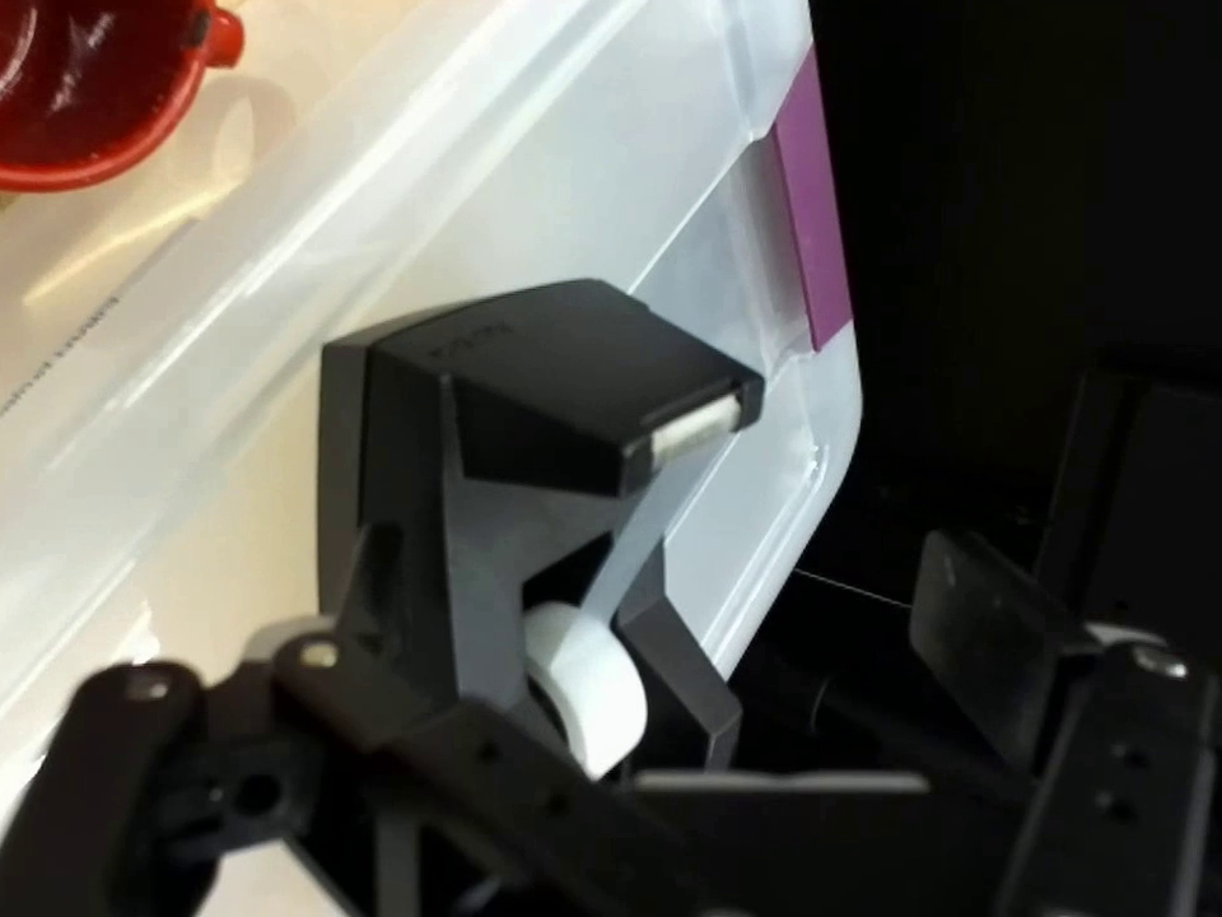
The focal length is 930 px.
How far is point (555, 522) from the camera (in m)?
0.168
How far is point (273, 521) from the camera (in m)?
0.178
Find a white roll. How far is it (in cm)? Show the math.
Location: (581, 666)
Opposite edges: (547, 604), (627, 754)
Span in the image = sqrt((627 - 547)^2 + (754 - 604)^2) = 170 px
Actual span ≈ 3.5 cm
Depth = focal length * actual span / span in the image = 930 * 3.5 / 170 = 19.1 cm
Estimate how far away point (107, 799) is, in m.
0.088
